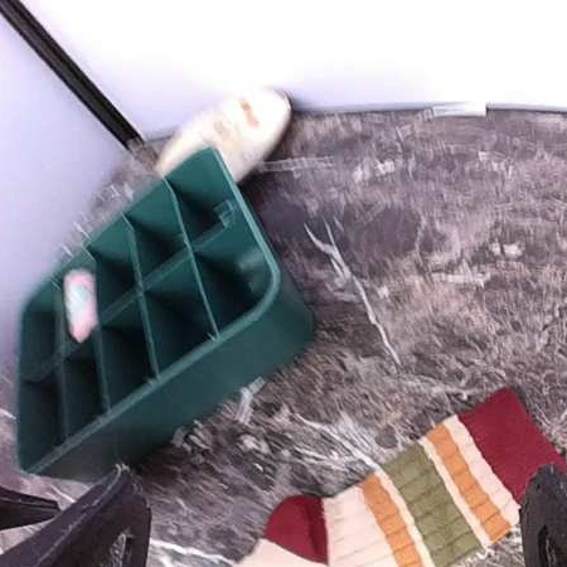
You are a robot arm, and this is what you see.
If this photo were cut into a left photo and a right photo, which one, left or right, would the green compartment box located at (165, 311) mostly be missing from?
a) right b) left
a) right
Reading the photo right to left like a line of Arabic text, do you come to the green compartment box located at (165, 311) before or after the photo's centre?
a) after b) before
a) after
